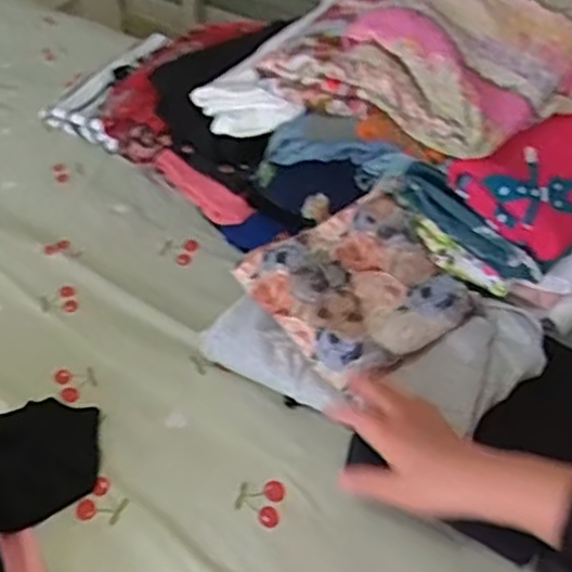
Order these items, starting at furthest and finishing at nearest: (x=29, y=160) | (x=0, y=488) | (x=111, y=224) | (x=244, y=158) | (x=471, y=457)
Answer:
1. (x=29, y=160)
2. (x=111, y=224)
3. (x=244, y=158)
4. (x=0, y=488)
5. (x=471, y=457)

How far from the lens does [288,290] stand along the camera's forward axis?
2.300 ft

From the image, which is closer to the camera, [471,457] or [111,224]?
[471,457]

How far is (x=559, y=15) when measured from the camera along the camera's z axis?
0.723 meters

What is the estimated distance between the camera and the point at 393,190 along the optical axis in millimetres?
786

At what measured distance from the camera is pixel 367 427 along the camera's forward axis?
0.588 meters

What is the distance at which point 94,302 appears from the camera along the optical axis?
82.4cm

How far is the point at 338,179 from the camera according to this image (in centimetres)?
78.6

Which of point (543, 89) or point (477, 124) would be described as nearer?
point (477, 124)

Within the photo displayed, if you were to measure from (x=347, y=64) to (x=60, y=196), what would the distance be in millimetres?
484

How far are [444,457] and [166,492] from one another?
0.249m

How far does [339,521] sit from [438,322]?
209 mm

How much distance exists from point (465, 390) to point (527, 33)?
0.322m

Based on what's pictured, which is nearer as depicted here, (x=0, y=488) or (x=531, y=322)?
(x=0, y=488)

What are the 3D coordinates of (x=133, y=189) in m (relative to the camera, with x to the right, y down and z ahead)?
(-0.208, -0.130, 0.995)

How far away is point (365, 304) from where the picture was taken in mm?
689

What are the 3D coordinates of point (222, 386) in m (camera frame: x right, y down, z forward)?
(-0.064, 0.102, 0.724)

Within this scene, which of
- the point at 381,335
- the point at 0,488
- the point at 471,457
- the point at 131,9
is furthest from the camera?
the point at 131,9

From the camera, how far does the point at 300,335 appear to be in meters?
0.685

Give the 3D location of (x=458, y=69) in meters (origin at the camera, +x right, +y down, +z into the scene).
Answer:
(0.140, -0.175, 0.644)

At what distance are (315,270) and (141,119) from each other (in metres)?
0.358

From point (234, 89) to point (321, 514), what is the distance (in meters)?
0.470

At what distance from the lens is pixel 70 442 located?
0.651 meters
